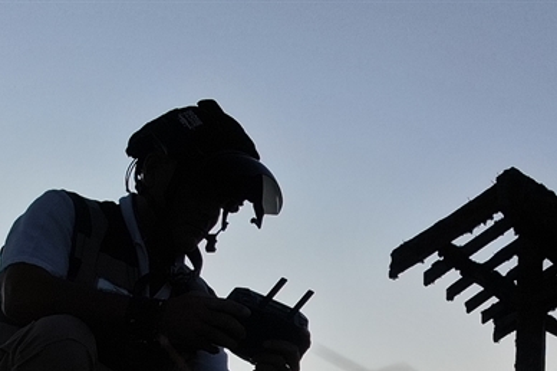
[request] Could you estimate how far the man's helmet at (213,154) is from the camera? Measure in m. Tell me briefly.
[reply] Depth: 3.24 m.
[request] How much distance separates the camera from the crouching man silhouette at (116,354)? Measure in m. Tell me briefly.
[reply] Depth: 3.32 m.
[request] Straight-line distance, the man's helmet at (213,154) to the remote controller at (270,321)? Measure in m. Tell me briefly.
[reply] Around 0.37 m, point to point.
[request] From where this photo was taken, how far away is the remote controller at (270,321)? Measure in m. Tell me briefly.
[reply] Roughly 3.23 m from the viewpoint.
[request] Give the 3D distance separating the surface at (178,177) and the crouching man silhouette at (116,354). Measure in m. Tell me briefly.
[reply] I'd say 0.40 m.
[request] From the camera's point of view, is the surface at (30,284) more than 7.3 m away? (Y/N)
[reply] N
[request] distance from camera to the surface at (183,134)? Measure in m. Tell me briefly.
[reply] Its depth is about 3.25 m.
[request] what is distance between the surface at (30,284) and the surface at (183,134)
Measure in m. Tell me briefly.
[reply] About 0.45 m apart.
